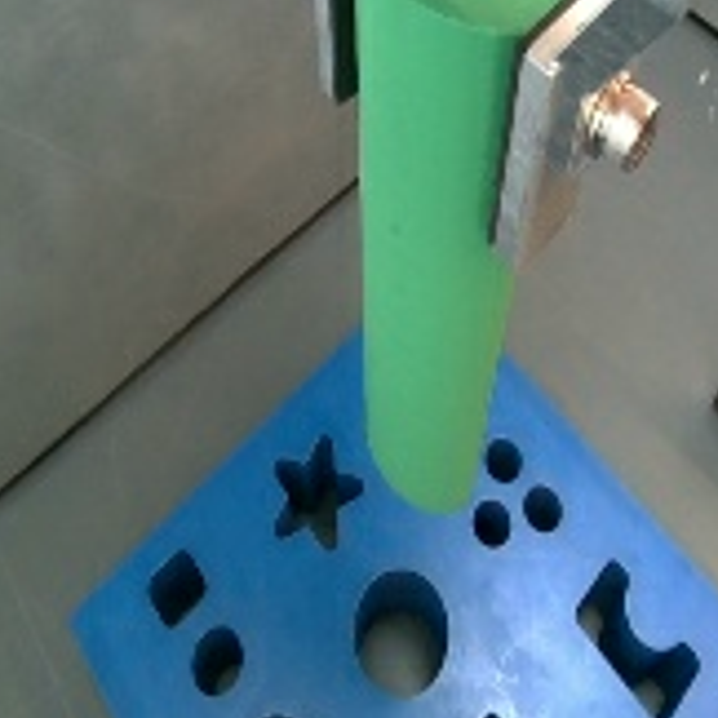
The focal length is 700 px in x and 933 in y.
Prompt: Estimate the depth separation of the spot at pixel (37, 312) relative to the blue block at (684, 662). I need it in centimeters. Leave out the unit.
Response: 8.0

Prompt: How far does the blue block at (684, 662) sit from the spot at pixel (525, 197) (centimeters)? Leave out the unit.
Response: 26.1

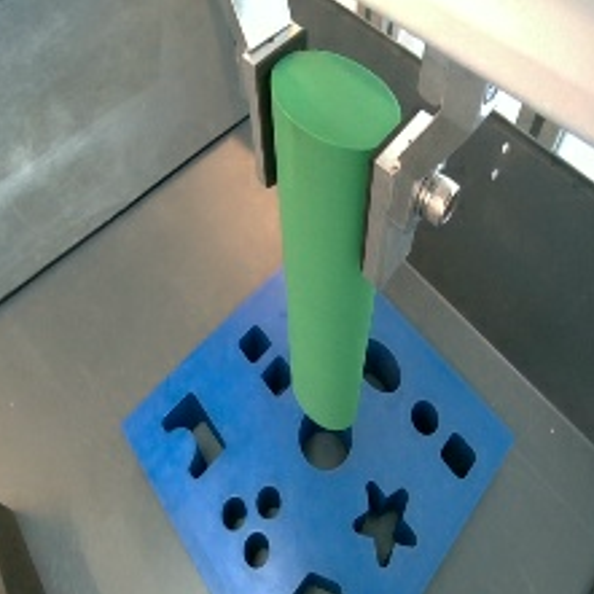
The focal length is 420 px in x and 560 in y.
Prompt: How far does the peg at (329, 275) sit from the spot at pixel (149, 12) (centimeters)? Leave out the unit.
Response: 48.1

